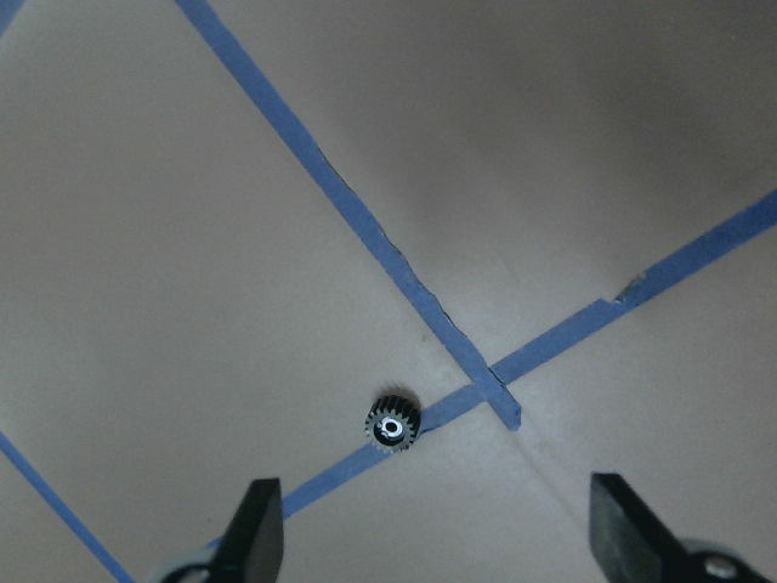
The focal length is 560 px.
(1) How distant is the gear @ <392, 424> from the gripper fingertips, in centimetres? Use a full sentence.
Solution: The gear @ <392, 424> lies roughly 7.5 centimetres from the fingertips.
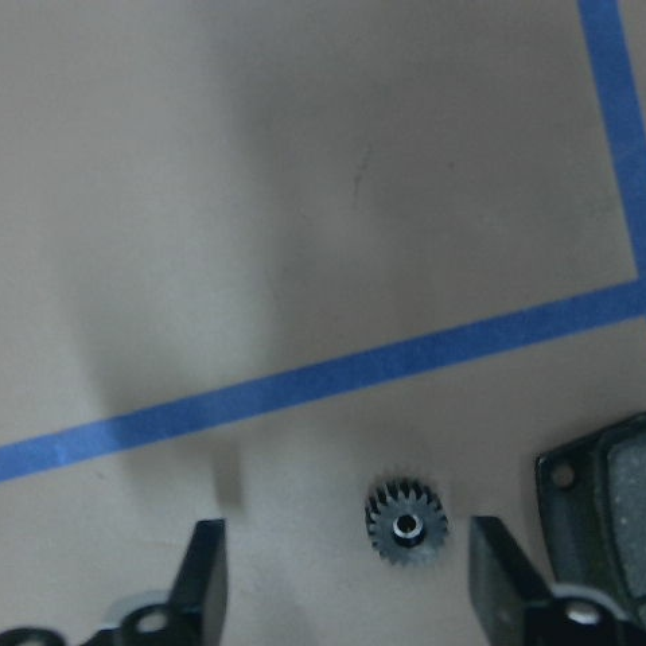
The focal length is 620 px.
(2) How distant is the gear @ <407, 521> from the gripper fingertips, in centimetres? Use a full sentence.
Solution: The gear @ <407, 521> lies roughly 2.1 centimetres from the fingertips.
